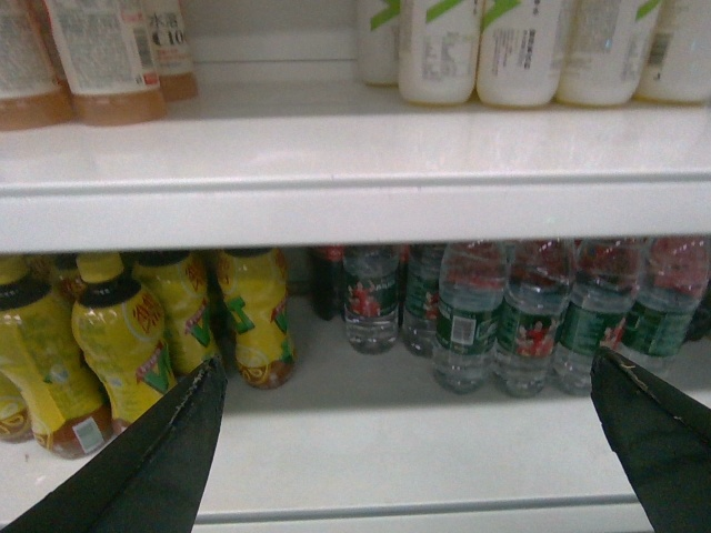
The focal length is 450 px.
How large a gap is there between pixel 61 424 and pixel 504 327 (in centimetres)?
42.9

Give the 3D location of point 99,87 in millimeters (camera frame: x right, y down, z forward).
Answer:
(-193, -138, 320)

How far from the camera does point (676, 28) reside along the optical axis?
34.8cm

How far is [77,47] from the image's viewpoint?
30.5 cm

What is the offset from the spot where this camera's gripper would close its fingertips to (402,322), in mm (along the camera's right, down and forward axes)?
(39, 36, 477)

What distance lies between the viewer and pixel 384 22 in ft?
1.44

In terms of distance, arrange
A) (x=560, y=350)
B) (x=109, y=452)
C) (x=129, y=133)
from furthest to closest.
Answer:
(x=560, y=350) → (x=129, y=133) → (x=109, y=452)

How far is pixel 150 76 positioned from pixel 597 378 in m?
0.37

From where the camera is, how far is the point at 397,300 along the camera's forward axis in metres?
0.54

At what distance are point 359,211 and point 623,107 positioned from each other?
281 millimetres

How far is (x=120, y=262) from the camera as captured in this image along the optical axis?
36.2cm

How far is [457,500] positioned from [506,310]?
0.603 feet

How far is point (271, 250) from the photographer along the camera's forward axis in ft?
1.42

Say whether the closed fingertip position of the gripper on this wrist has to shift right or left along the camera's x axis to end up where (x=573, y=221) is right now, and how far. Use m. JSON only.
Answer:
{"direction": "right", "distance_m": 0.104}

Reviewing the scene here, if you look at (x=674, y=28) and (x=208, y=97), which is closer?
(x=674, y=28)

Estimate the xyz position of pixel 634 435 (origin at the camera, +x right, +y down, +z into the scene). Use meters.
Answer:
(0.053, 0.031, 0.087)

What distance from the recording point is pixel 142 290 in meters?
0.37

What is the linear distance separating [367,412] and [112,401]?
0.24m

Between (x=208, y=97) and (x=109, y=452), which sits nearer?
(x=109, y=452)

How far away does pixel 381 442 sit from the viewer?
44.3 centimetres

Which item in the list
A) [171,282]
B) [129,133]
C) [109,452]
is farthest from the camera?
[171,282]

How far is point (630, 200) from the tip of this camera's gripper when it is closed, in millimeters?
202

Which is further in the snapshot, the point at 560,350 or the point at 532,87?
the point at 560,350

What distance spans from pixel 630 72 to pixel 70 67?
41.9 cm

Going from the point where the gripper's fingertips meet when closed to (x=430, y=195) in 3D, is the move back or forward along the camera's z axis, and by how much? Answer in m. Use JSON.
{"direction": "forward", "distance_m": 0.131}

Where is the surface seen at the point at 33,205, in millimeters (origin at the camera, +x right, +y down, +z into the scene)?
(-170, -37, 226)

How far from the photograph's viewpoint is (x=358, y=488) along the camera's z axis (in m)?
0.40
